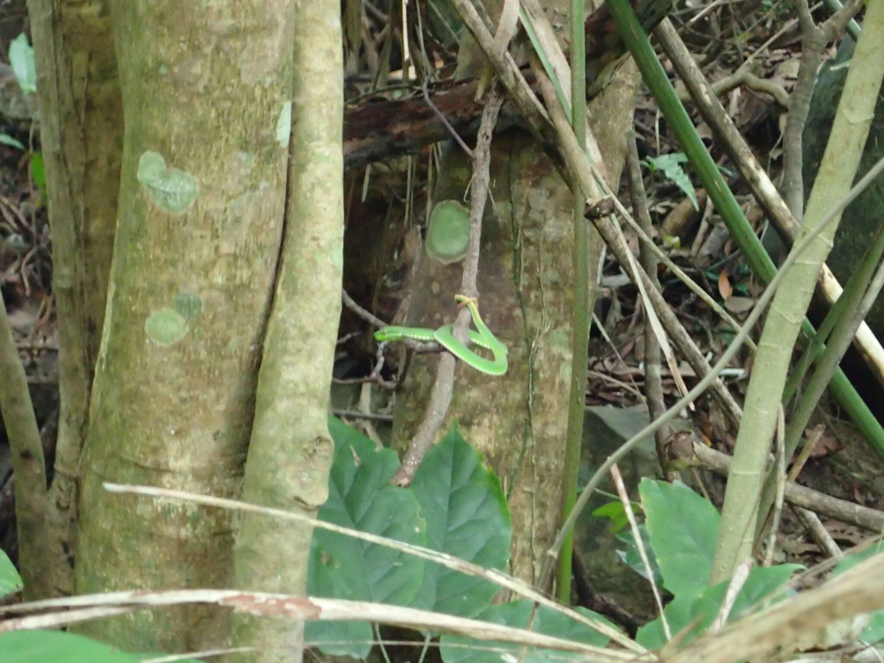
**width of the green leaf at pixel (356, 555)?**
approximately 0.11 metres

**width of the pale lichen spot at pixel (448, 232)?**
approximately 0.05 metres

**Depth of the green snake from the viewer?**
approximately 1.30 metres

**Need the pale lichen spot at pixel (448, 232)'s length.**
approximately 0.08 metres

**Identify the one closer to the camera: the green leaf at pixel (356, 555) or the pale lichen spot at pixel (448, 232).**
the green leaf

